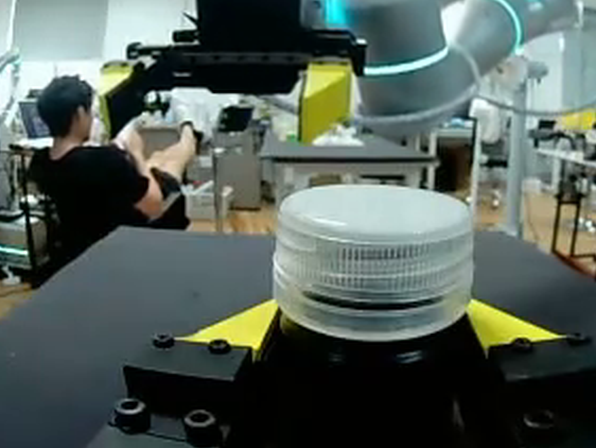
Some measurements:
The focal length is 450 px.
Compare the depth of the point at x=240, y=164 and the point at x=181, y=221. Which is farther?
Answer: The point at x=240, y=164
How far is the point at x=109, y=11 beyond the point at x=325, y=168 as seen from the camera? A rough figure will do.
Answer: 2.8 meters
the point at x=90, y=13 further from lens than the point at x=102, y=357
Answer: Yes
How distant is the point at x=240, y=164 from the point at x=181, y=221? A rough figure will do.
Answer: 2.2 meters
